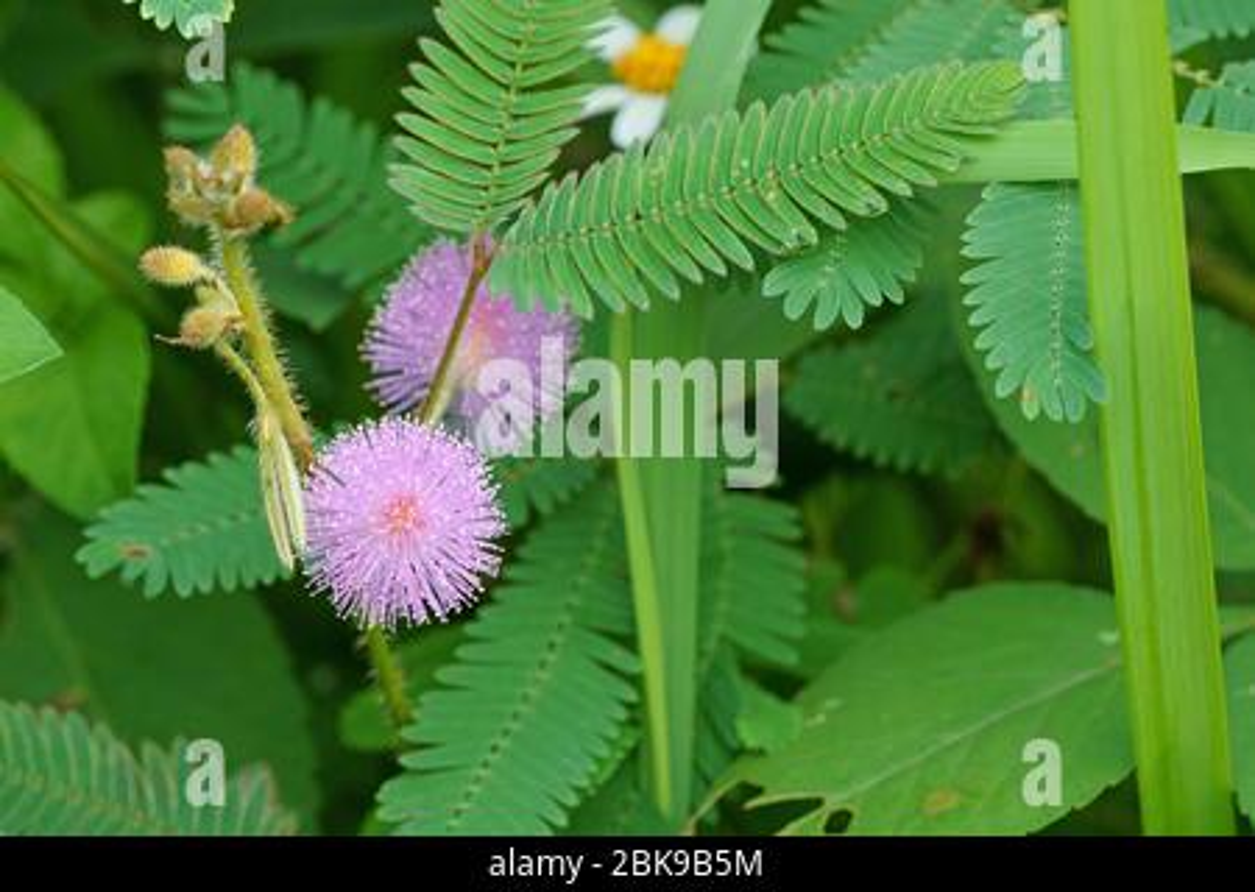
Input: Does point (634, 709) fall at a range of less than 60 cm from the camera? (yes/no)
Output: yes
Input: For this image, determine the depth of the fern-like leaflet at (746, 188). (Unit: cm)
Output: The fern-like leaflet at (746, 188) appears at a camera distance of 26.8 cm.
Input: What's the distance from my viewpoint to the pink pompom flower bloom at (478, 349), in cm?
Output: The range from the camera to the pink pompom flower bloom at (478, 349) is 27.8 cm.
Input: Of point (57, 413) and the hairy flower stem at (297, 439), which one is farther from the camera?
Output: Between the hairy flower stem at (297, 439) and point (57, 413), the object deeper in the scene is point (57, 413).
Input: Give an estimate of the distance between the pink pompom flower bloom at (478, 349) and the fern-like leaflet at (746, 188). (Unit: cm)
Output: A string stretched from the pink pompom flower bloom at (478, 349) to the fern-like leaflet at (746, 188) would measure 3.1 cm.
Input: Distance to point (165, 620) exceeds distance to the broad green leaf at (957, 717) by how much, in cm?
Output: Compared with the broad green leaf at (957, 717), point (165, 620) is farther from the lens by 5.5 cm.
